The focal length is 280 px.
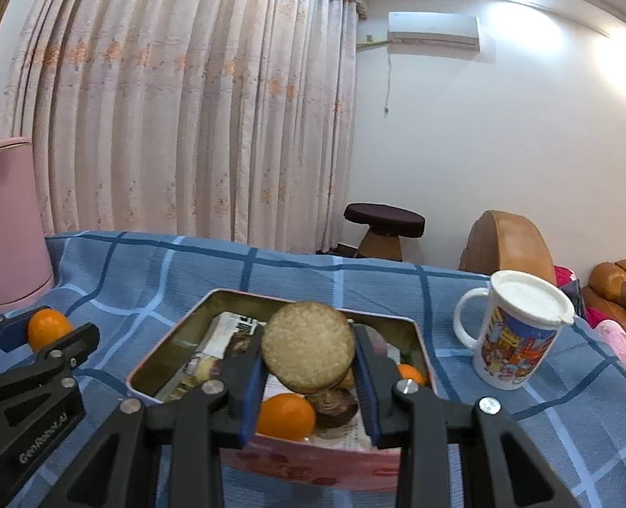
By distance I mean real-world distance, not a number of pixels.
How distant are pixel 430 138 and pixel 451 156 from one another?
239 mm

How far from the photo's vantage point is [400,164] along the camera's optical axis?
7.604 ft

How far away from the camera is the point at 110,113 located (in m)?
0.76

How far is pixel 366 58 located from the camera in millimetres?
2127

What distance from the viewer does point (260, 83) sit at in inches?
53.72

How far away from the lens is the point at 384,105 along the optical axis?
222.0 cm

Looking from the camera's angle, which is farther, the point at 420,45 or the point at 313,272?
the point at 420,45

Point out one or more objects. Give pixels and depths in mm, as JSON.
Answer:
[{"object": "halved fruit", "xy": [309, 344], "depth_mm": 96}, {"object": "lidded printed mug", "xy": [514, 335], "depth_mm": 191}, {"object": "tin", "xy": [170, 354], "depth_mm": 189}]

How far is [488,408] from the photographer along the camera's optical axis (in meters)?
0.06

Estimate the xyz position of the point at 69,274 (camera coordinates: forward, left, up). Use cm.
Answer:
(28.5, 34.9, -2.6)

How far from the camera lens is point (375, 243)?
205.1 centimetres

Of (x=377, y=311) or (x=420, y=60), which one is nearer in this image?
(x=377, y=311)

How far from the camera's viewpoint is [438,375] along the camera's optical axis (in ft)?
0.77

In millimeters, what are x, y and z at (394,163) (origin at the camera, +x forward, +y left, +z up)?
(2344, -728, 812)

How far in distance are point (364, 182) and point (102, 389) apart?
2582mm

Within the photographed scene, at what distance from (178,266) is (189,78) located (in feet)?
3.88

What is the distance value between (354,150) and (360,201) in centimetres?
49.7

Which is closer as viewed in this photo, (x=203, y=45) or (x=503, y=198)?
(x=203, y=45)
